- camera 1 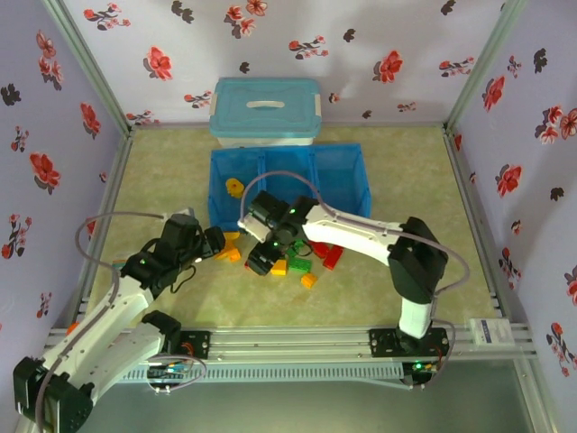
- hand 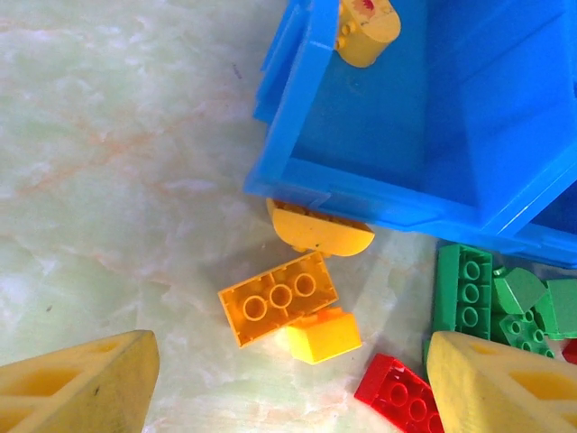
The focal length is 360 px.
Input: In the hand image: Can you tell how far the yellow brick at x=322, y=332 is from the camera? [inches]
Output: 7.6
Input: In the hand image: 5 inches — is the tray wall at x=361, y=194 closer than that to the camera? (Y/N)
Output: N.
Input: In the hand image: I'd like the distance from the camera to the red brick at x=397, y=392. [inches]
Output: 8.4
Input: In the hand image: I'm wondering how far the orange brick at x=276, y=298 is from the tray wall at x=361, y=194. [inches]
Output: 2.9
